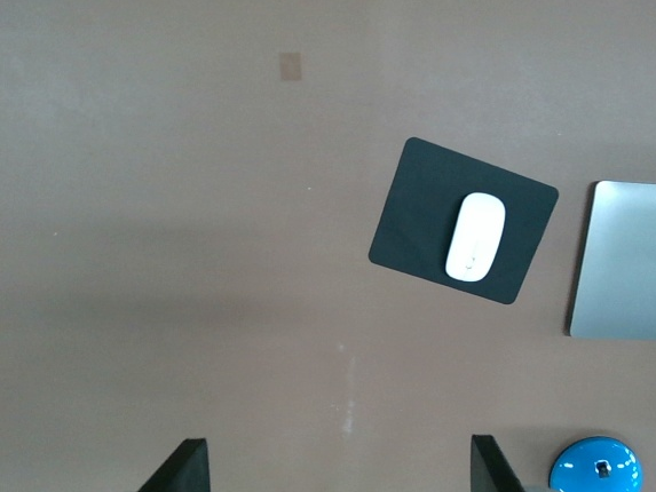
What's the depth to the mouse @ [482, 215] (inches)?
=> Roughly 21in from the viewpoint.
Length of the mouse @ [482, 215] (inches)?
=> I'd put the mouse @ [482, 215] at 4in.
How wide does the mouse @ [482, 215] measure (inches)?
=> Best guess: 2in.
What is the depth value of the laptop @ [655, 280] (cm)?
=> It's about 59cm away.
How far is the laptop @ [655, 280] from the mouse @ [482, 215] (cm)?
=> Approximately 26cm.
